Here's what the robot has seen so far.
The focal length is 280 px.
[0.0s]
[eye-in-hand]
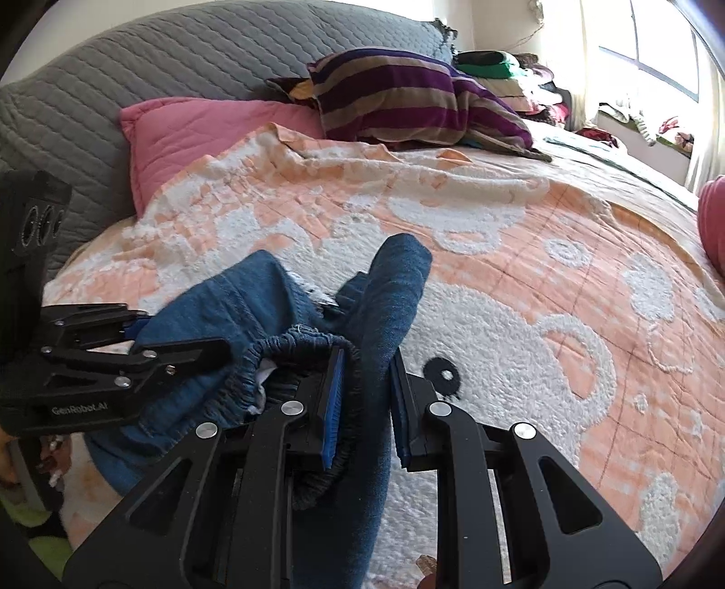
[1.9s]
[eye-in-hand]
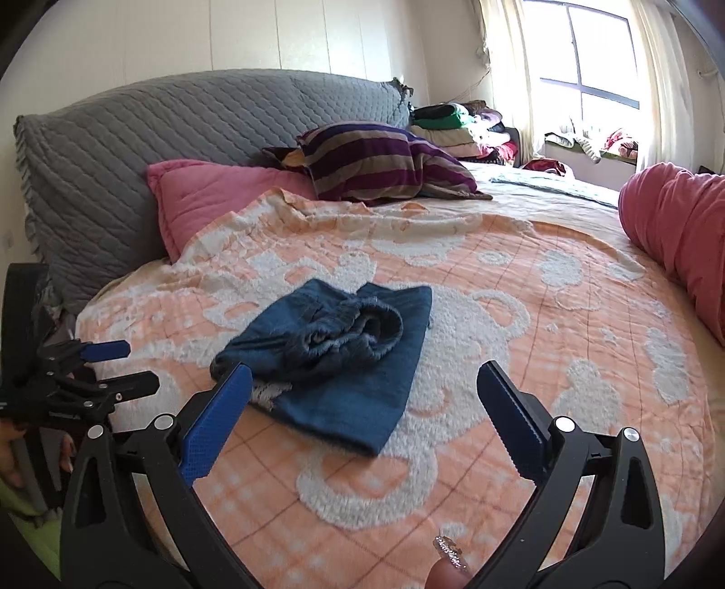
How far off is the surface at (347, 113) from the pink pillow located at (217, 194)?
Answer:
889mm
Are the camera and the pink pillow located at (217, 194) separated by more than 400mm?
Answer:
yes
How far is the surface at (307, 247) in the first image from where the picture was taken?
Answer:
308mm
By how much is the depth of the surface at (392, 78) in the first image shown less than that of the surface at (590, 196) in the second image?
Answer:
403mm
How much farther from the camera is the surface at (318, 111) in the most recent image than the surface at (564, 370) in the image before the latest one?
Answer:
882mm
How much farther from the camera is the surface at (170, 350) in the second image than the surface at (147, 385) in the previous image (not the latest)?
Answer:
226mm
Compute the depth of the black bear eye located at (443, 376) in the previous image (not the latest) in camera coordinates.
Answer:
178mm
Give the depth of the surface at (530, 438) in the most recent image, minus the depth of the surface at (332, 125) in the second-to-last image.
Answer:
-447mm
